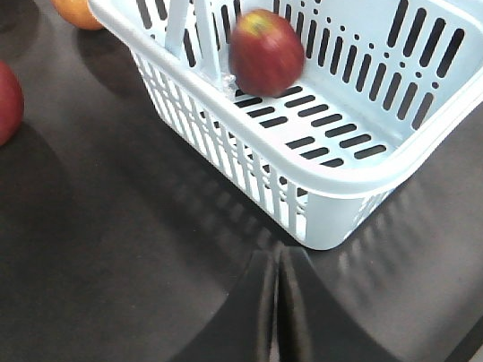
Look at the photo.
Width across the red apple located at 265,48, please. 7.0cm.
